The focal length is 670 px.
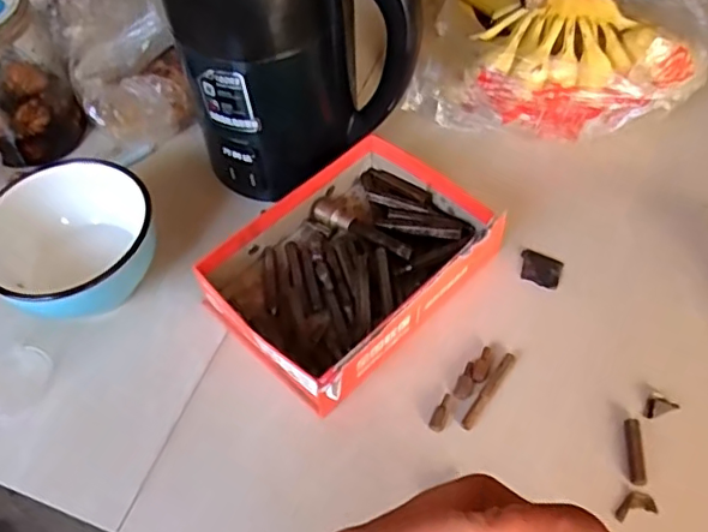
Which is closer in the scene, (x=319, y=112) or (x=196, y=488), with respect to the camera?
(x=196, y=488)

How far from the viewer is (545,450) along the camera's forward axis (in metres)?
0.483

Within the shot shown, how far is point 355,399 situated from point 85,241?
0.288 meters

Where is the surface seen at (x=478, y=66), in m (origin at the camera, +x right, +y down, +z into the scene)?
(0.113, -0.181, 0.613)

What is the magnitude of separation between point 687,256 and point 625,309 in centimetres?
7.5

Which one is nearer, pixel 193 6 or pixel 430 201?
pixel 193 6

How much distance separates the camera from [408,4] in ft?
1.568

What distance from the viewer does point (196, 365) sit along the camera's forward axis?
21.07 inches

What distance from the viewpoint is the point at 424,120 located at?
66.3cm

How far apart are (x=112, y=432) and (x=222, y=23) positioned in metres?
0.330

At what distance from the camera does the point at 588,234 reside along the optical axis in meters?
0.585

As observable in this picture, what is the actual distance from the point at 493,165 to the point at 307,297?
9.04 inches

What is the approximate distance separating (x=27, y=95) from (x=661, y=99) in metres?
0.598

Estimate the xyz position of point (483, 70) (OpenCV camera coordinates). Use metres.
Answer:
(0.116, -0.176, 0.605)

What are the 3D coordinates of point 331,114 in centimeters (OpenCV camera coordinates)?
(-1.9, -13.1, 58.4)

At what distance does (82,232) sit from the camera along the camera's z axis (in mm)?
596

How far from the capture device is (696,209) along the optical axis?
1.950 ft

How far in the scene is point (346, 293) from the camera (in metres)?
0.550

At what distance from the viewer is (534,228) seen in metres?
0.595

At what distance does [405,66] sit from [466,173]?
14.7 cm

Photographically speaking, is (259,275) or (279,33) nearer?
(279,33)
